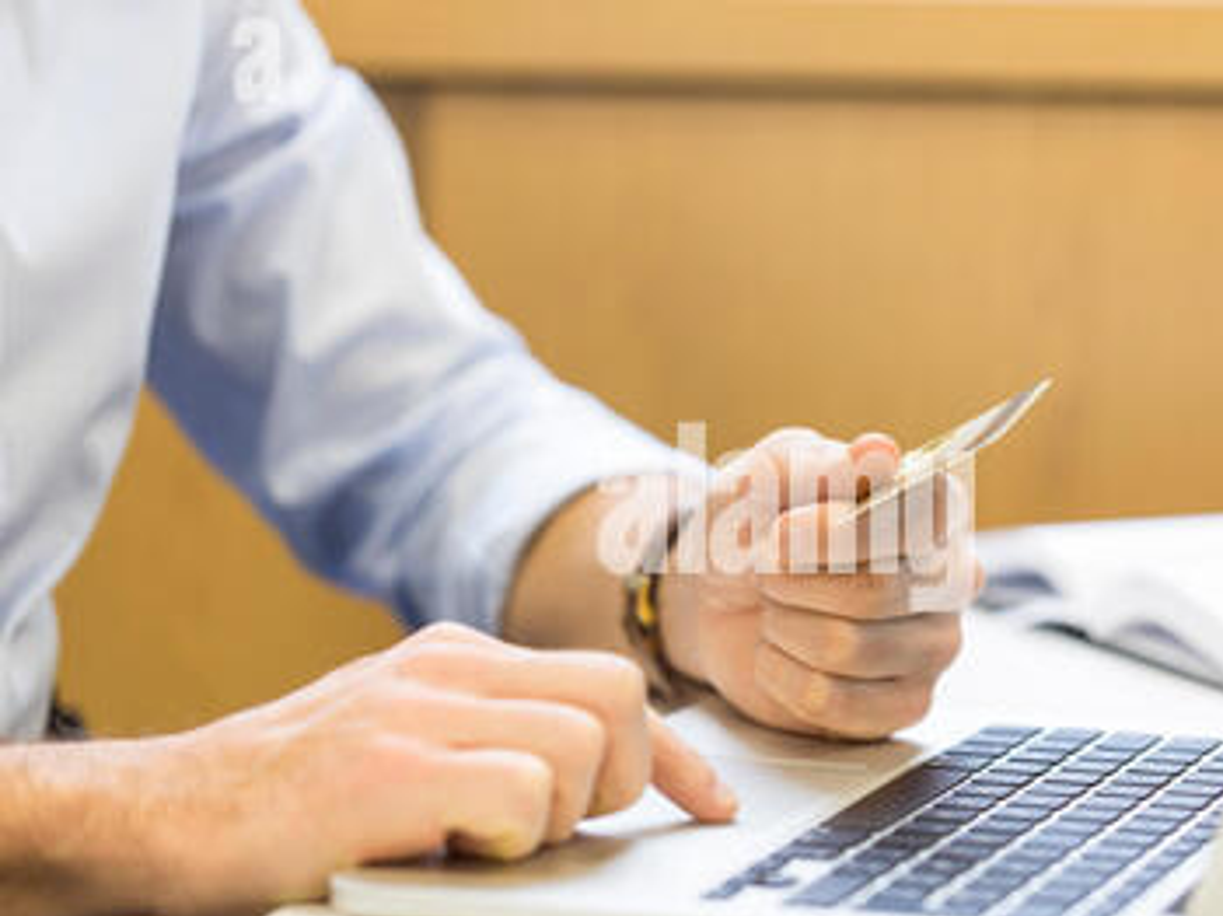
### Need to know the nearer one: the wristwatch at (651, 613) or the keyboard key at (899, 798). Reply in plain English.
Looking at the wristwatch at (651, 613) and the keyboard key at (899, 798), the camera sits closer to the keyboard key.

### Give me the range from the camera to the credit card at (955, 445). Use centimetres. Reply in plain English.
The credit card at (955, 445) appears at a camera distance of 95.2 cm.

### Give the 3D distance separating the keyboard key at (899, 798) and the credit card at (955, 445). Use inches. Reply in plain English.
The real-world distance between the keyboard key at (899, 798) and the credit card at (955, 445) is approximately 4.2 in.

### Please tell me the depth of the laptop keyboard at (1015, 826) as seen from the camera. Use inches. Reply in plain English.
The laptop keyboard at (1015, 826) sits 37.2 in from the camera.

